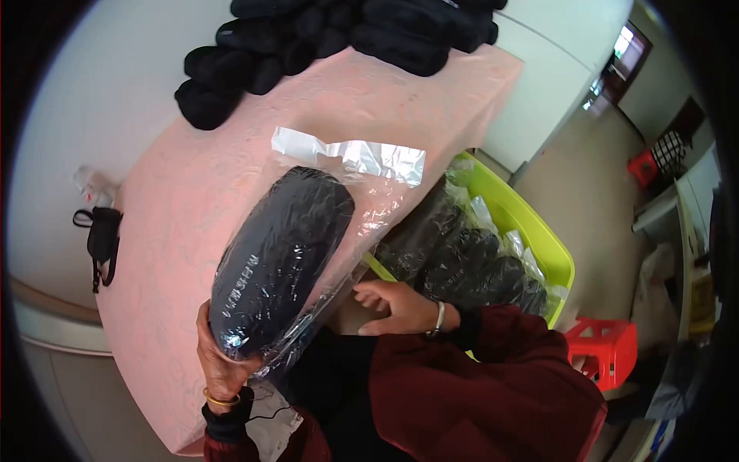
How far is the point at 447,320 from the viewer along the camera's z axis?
0.31 meters

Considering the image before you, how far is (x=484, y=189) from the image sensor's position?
0.79 meters

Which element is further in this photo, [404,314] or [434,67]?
[434,67]

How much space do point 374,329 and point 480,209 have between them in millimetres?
622

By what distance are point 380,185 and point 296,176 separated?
0.402 feet

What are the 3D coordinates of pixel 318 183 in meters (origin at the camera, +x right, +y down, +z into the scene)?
(-0.063, -0.075, 0.291)

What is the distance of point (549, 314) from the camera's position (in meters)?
0.59

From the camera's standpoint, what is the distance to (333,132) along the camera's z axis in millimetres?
463

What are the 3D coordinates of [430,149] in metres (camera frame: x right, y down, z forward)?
(0.136, -0.201, 0.474)

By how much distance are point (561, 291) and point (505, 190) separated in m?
0.43

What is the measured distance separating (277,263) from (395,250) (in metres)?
0.45

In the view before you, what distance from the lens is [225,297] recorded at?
245 mm

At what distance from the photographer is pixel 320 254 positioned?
29.0 centimetres

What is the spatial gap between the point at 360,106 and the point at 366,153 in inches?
9.64

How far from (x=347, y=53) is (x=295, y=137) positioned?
455 millimetres

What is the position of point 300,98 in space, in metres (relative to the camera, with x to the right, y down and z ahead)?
(-0.172, -0.367, 0.505)

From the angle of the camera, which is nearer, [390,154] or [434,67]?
[390,154]

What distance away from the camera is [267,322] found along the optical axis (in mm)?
255

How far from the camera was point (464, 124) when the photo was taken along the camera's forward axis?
48.8cm

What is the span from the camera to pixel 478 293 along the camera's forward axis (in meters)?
0.65
